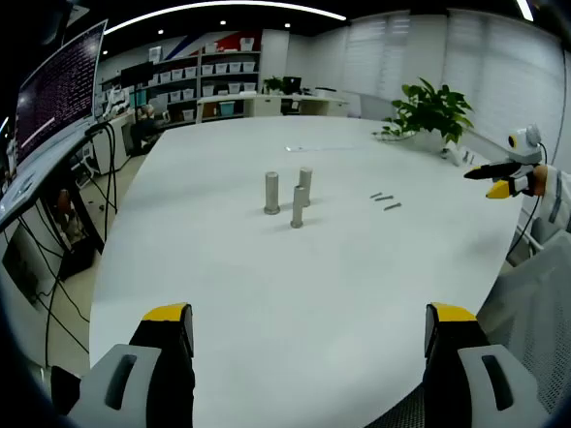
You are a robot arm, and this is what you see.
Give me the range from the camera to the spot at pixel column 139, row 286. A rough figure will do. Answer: The spot at pixel column 139, row 286 sits about 199 mm away.
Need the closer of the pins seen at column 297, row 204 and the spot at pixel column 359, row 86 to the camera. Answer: Should be the pins seen at column 297, row 204.
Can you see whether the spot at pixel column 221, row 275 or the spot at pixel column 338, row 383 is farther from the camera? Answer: It would be the spot at pixel column 221, row 275.
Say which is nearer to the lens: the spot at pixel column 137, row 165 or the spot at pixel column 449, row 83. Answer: The closer one is the spot at pixel column 449, row 83.
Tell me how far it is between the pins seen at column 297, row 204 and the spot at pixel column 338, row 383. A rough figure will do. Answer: Estimated: 226 mm.
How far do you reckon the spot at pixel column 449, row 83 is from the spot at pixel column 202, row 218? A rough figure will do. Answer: Straight line: 3013 mm.
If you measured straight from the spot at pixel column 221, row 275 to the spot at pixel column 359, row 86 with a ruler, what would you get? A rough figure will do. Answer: 4076 mm or so.
